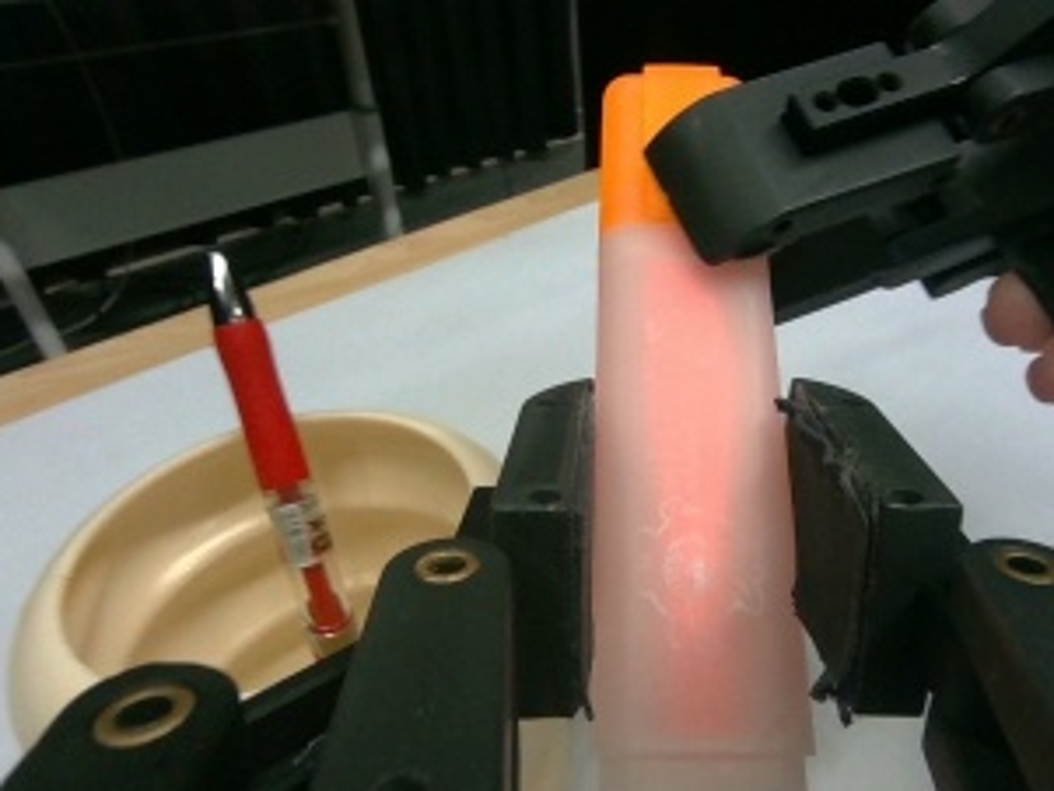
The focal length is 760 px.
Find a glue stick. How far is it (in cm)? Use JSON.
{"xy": [698, 687], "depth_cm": 8.0}
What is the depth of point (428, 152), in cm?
233.6
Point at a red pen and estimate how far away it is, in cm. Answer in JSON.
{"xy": [239, 337], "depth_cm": 16.8}
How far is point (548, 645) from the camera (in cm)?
7.6
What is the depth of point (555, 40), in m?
2.441
